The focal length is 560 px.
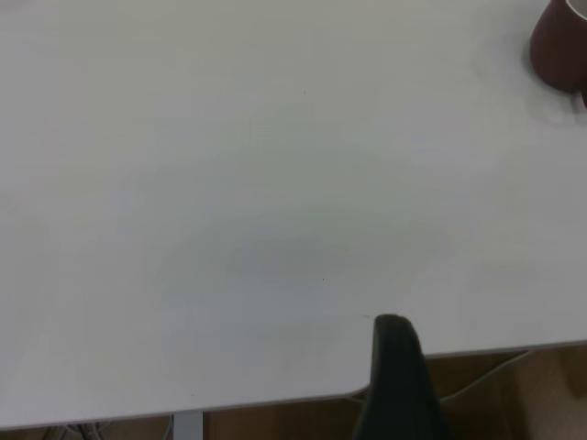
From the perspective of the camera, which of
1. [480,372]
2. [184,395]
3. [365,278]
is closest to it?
[184,395]

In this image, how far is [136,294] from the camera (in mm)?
485

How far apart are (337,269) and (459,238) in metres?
0.114

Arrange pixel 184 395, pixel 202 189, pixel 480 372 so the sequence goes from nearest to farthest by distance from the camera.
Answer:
pixel 184 395 → pixel 202 189 → pixel 480 372

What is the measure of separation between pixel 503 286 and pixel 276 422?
783 millimetres

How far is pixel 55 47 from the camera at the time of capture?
59.8 centimetres

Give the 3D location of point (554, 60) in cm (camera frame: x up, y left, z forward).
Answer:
(15.8, -24.2, 54.0)

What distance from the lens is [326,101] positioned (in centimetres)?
56.5

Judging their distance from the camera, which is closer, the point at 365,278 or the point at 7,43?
the point at 365,278

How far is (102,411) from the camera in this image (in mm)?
447

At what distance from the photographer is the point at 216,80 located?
22.75 inches

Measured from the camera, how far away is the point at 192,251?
1.644ft

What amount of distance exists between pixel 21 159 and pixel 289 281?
28.5cm

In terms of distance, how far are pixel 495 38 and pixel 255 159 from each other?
0.287 metres

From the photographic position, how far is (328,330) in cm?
47.1

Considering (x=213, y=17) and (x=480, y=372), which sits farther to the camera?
(x=480, y=372)

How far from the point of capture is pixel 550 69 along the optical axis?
0.551 metres

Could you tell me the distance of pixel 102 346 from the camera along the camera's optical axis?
467 millimetres

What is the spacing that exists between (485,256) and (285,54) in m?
0.289

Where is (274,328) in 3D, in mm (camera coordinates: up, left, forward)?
(-86, 21, 472)

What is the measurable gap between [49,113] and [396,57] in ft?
1.167

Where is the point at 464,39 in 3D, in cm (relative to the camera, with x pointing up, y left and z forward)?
(19.7, -17.3, 59.5)

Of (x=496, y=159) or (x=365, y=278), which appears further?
(x=496, y=159)
